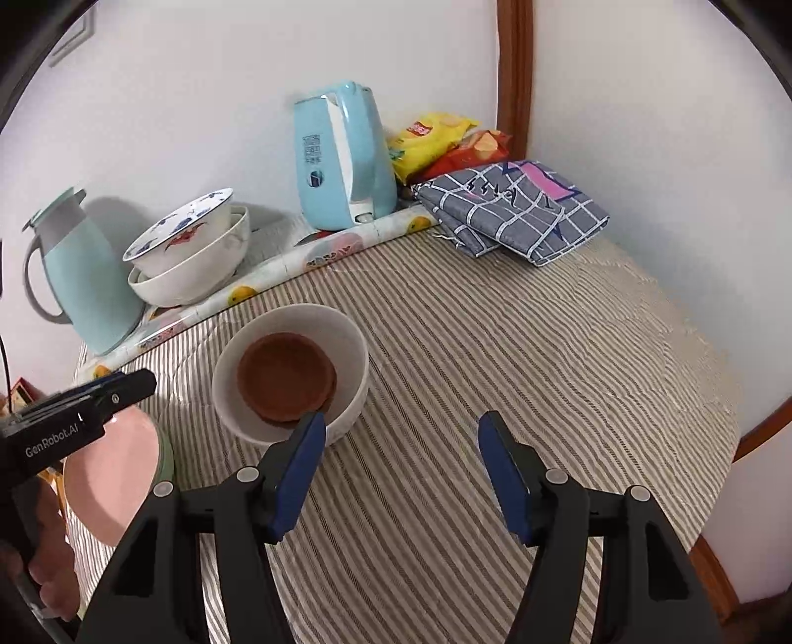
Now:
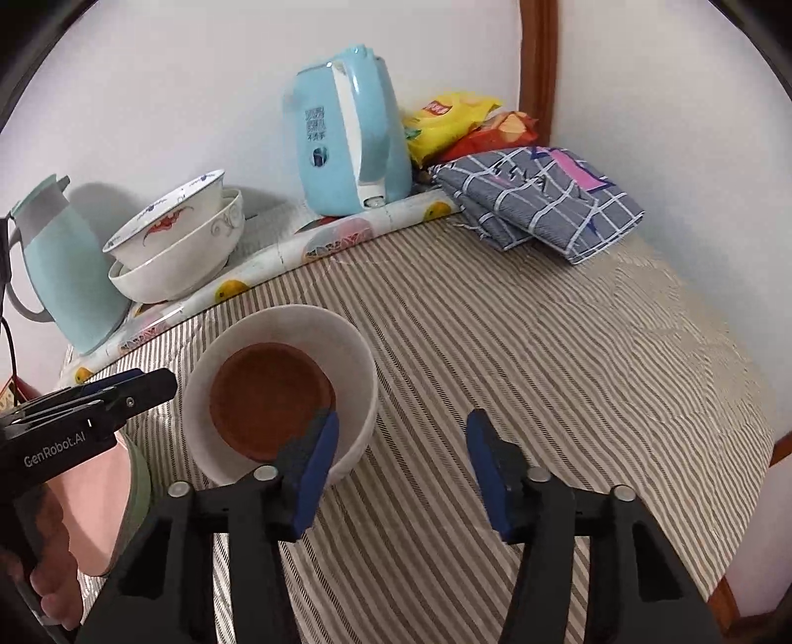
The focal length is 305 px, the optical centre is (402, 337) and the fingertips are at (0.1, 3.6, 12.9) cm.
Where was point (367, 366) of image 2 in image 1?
[361, 351]
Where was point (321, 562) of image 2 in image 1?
[323, 510]
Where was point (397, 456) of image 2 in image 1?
[385, 422]
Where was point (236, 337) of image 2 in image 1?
[254, 330]
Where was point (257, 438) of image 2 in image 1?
[279, 407]
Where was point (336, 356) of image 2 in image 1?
[337, 343]
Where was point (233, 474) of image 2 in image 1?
[257, 435]
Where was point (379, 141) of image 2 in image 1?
[367, 164]
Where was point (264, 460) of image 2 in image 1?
[282, 423]
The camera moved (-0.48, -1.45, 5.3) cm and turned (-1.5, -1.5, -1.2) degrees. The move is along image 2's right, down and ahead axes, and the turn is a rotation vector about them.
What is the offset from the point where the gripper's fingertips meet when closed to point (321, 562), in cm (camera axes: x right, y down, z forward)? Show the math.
In image 1: (323, 510)
Lens distortion: too large to triangulate
Estimated depth ~ 14.3 cm
Right of the camera ~ -4.9 cm
Down from the camera ~ 13.7 cm
Offset = (right, down, depth) - fingertips = (-4.9, 13.7, 14.3) - (0.1, 3.6, 12.9) = (-5.0, 10.1, 1.4) cm
Is that point where the fingertips would close? no
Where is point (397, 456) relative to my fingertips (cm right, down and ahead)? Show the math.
In image 1: (385, 422)
Lens distortion: too large to triangulate
Estimated depth ~ 18.6 cm
Right of the camera ~ -0.3 cm
Down from the camera ~ 7.7 cm
Offset = (right, down, depth) - fingertips = (-0.3, 7.7, 18.6) - (0.1, 3.6, 12.9) = (-0.4, 4.1, 5.7) cm
Is that point where the fingertips would close? no
